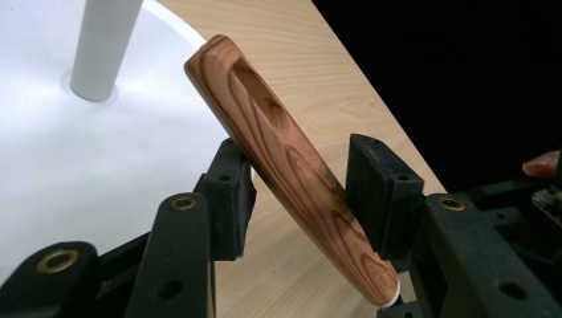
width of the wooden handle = 1.9 centimeters.
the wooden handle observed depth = 8.8 centimeters.
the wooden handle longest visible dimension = 10.4 centimeters.
